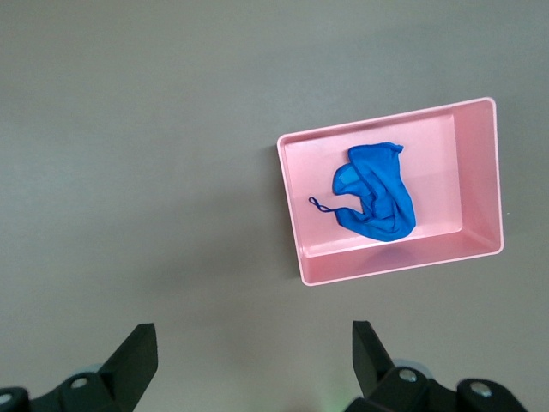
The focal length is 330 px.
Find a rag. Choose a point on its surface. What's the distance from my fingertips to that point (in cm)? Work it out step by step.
Where the fingertips would meet: at (254, 328), depth ~ 16.4 cm
Rag: at (378, 201), depth ~ 57.3 cm
Forward = object depth - fingertip depth = 57.3 - 16.4 = 40.9 cm
Right of the fingertips ~ 18.7 cm
Down from the fingertips ~ -7.0 cm
Straight-line distance = sqrt(forward**2 + right**2 + down**2) = sqrt(40.9**2 + 18.7**2 + (-7.0)**2) = 45.5 cm
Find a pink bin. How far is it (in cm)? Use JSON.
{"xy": [481, 180], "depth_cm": 53.4}
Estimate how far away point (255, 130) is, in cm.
58.2
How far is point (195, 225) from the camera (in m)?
0.62
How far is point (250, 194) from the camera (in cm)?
60.5
